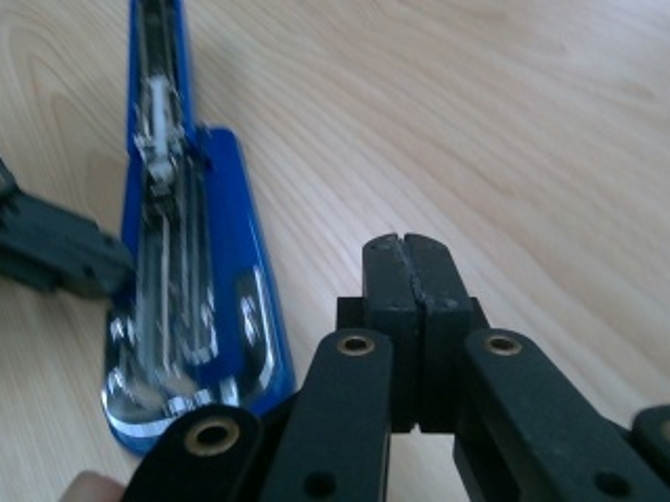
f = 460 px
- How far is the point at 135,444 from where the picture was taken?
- The range from the camera to the point at 135,444 is 13.7cm.
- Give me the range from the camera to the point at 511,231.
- The point at 511,231 sits 17.3cm from the camera.
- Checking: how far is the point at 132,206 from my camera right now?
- The camera sees the point at 132,206 at a depth of 18.7cm.
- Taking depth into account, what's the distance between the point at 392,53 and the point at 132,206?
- The Euclidean distance from the point at 392,53 to the point at 132,206 measures 15.4cm.
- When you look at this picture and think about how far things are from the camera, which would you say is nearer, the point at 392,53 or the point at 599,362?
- Of the point at 392,53 and the point at 599,362, the lower depth value goes to the point at 599,362.
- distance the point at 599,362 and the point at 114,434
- The real-world distance between the point at 599,362 and the point at 114,434 is approximately 15.2cm.
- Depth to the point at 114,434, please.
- The distance between the lens and the point at 114,434 is 14.0cm.
